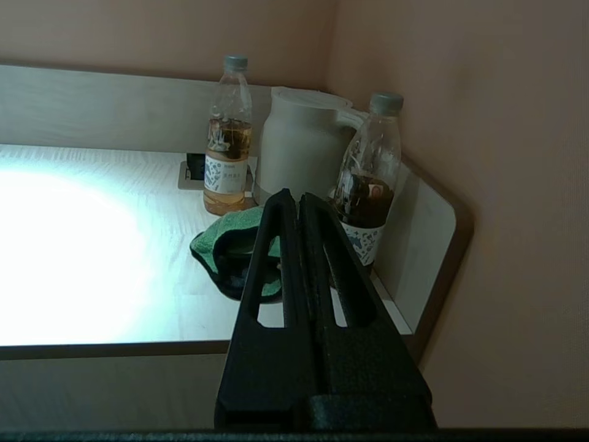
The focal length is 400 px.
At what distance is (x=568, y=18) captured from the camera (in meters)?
0.294

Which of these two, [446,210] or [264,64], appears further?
[264,64]

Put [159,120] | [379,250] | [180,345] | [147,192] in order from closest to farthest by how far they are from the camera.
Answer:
[180,345] → [379,250] → [147,192] → [159,120]

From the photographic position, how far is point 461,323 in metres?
0.411

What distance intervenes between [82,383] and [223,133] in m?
0.351

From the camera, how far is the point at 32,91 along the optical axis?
681mm

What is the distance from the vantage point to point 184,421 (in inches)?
17.28

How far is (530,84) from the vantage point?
0.324 metres

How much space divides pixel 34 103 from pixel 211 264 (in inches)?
20.11

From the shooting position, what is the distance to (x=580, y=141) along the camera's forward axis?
0.286m

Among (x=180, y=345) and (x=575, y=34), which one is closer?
(x=575, y=34)

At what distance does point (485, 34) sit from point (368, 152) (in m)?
0.148

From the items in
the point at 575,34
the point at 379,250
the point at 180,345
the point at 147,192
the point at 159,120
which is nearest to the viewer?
the point at 575,34

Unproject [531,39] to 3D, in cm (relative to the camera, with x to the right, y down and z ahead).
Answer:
(18.8, -14.5, 32.4)

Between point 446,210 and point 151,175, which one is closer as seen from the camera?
point 446,210

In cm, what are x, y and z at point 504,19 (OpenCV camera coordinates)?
(18.0, -17.4, 34.9)

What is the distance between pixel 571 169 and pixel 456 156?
0.124m

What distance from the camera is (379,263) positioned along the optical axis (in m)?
0.509

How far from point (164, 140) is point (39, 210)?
11.71 inches

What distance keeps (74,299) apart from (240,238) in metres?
0.191

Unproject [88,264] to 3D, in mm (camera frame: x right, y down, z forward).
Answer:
(-248, 52, 458)

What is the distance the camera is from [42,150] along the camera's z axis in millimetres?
713

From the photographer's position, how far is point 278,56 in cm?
76.1
